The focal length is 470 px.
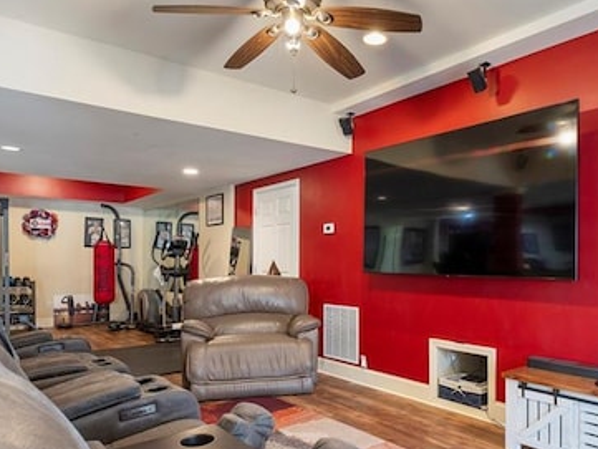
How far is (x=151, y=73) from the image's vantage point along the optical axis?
374 centimetres

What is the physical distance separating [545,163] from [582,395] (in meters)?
1.41

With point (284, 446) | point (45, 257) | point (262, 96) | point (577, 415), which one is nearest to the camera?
point (577, 415)

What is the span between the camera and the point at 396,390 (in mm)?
4031

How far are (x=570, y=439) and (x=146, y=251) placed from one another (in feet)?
28.0

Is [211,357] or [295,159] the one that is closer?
[211,357]

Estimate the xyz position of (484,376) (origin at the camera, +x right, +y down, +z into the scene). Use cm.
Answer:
(152, 124, 356)

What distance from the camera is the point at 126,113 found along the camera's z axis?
367cm

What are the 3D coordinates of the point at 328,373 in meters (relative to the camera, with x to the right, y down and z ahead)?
(0.33, 1.59, 4.85)

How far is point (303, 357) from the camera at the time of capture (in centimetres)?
404

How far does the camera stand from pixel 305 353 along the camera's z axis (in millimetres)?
4054

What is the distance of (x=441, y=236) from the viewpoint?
3527 millimetres

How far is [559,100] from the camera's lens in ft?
9.92

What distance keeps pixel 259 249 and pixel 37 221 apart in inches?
184

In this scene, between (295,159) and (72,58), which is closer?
(72,58)

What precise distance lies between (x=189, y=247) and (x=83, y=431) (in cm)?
630

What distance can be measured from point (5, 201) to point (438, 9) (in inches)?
185

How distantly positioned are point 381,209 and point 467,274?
1.08 m

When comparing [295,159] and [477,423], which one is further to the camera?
[295,159]

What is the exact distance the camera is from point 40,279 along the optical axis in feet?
28.5

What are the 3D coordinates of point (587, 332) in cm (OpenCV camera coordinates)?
(185, 69, 274)

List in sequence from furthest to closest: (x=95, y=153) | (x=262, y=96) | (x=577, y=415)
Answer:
(x=95, y=153)
(x=262, y=96)
(x=577, y=415)

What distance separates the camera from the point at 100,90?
3532mm
